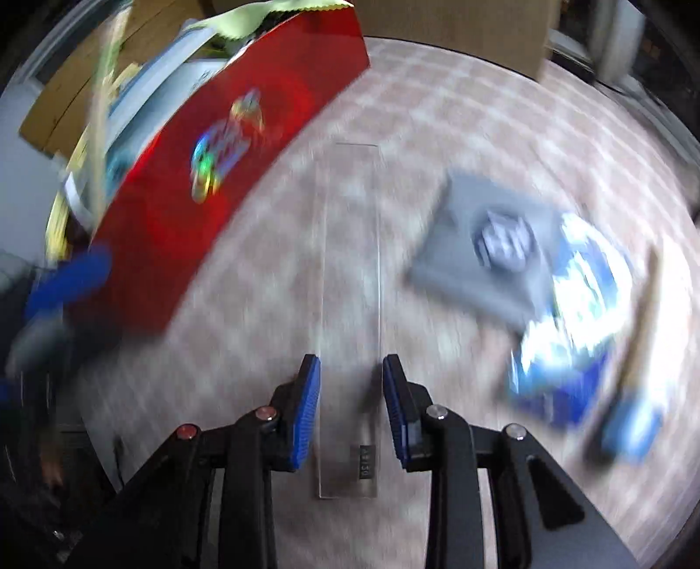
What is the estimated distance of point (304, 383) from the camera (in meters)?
0.106

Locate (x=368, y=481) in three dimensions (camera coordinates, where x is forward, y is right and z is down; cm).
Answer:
(11.5, 0.9, 10.0)

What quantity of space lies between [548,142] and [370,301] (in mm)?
200

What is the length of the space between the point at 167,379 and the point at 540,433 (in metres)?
0.240

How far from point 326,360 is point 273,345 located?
0.103 ft

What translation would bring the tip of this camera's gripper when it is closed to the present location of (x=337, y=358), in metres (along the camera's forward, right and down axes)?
(0.005, -0.008, -0.002)

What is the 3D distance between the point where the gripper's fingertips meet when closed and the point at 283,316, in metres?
0.047

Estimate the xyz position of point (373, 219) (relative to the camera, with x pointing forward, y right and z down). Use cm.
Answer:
(15.3, 1.3, -4.1)

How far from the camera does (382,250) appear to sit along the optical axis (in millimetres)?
148

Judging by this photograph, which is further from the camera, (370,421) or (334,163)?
(334,163)

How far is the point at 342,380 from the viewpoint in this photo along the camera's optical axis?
131 millimetres

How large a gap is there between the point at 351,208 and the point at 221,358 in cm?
12.0

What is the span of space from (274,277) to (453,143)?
0.503ft

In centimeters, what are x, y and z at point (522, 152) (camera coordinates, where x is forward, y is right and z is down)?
(15.1, 12.9, -10.4)

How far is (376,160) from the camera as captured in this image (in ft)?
0.544

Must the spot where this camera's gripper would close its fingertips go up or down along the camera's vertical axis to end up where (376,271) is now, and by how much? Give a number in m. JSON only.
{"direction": "up", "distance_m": 0.047}

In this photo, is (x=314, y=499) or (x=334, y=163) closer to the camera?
(x=314, y=499)

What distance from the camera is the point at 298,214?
0.530 feet

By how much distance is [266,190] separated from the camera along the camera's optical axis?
0.173 metres

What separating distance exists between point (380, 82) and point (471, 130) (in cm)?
10.2

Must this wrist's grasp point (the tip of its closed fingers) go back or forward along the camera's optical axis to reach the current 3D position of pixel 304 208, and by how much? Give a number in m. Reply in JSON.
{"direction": "forward", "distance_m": 0.033}

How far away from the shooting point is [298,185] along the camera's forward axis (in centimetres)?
16.9

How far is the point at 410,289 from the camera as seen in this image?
0.141 m

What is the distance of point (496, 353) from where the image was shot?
0.122 metres
